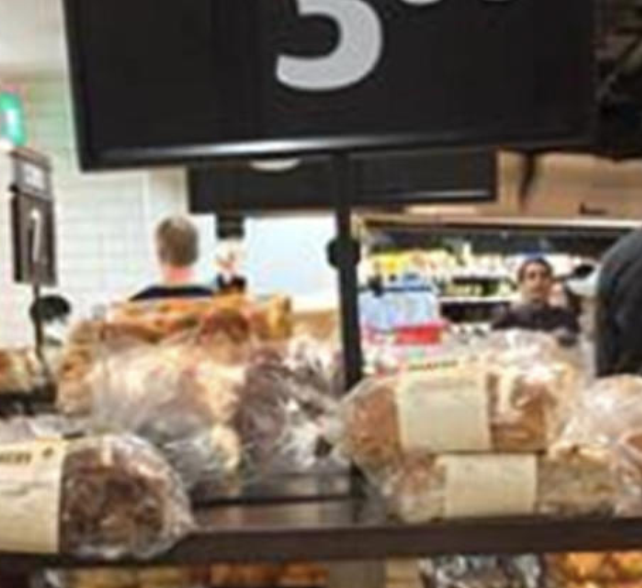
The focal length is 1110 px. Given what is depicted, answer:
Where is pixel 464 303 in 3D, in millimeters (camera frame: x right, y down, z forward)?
(1553, 101, 11900)

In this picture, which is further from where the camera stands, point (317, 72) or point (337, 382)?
point (337, 382)

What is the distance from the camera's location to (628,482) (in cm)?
116

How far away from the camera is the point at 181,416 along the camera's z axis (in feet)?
4.32

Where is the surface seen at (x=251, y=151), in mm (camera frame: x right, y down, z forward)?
(-79, -162, 1289)

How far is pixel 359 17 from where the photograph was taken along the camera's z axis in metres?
1.26

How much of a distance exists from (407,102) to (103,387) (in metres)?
0.50

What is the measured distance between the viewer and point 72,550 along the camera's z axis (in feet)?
3.72

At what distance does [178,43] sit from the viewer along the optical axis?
1.28 metres

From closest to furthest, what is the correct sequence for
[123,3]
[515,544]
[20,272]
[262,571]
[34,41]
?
[515,544], [123,3], [262,571], [20,272], [34,41]

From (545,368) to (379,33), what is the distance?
421 mm

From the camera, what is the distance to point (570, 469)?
112 centimetres

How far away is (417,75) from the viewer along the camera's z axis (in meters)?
1.27

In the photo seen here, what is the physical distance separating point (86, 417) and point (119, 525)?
1.05 ft

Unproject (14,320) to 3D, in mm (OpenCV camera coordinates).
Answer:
(-2517, 224, 9386)

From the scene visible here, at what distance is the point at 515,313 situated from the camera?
7.24m

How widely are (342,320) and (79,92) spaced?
40cm

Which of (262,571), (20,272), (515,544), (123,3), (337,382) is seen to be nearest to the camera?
(515,544)

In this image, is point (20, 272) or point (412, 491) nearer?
point (412, 491)

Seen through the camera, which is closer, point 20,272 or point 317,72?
point 317,72

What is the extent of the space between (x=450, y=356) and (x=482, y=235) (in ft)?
42.2

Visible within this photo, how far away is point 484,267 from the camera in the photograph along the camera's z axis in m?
12.2

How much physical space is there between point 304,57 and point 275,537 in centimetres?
54
